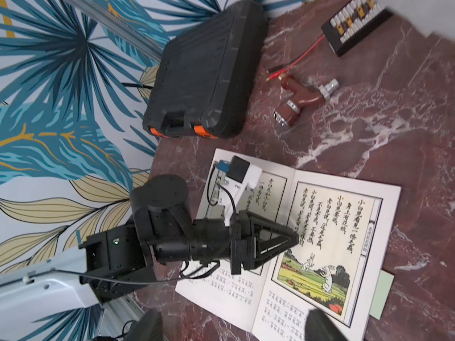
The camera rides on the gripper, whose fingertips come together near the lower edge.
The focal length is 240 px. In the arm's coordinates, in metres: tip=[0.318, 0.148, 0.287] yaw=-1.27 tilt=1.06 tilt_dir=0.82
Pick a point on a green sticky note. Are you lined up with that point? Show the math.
Green sticky note: at (385, 281)
Spot straight below the gripper: (391, 302)
Offset right in the picture: about -0.002 m
Offset up in the picture: about 0.021 m
Picture right, in the arm's axes = (cos(yaw), sin(yaw)) = (cos(-1.27), sin(-1.27)) = (0.296, -0.955)
Picture up, in the arm's axes = (-sin(yaw), cos(yaw)) = (0.955, 0.296)
Move = offset right * picture right + offset up * picture up = -0.002 * (0.296, -0.955) + 0.021 * (0.955, 0.296) = (0.019, 0.008) m
New position = tip + move = (0.318, 0.148) + (0.019, 0.008) = (0.337, 0.156) m
Length of the move = sqrt(0.019^2 + 0.008^2) = 0.021 m
Lined up (within 0.02 m)? 0.021 >= 0.02, so no
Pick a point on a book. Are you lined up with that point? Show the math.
Book: at (339, 211)
Spot straight below the gripper: (391, 302)
Offset right in the picture: about -0.042 m
Offset up in the picture: about 0.109 m
Picture right, in the arm's axes = (cos(yaw), sin(yaw)) = (cos(-1.27), sin(-1.27)) = (0.296, -0.955)
Picture up, in the arm's axes = (-sin(yaw), cos(yaw)) = (0.955, 0.296)
Move = offset right * picture right + offset up * picture up = -0.042 * (0.296, -0.955) + 0.109 * (0.955, 0.296) = (0.092, 0.072) m
New position = tip + move = (0.318, 0.148) + (0.092, 0.072) = (0.410, 0.220) m
Length of the move = sqrt(0.092^2 + 0.072^2) = 0.117 m
Lined up (within 0.02 m)? 0.117 >= 0.02, so no
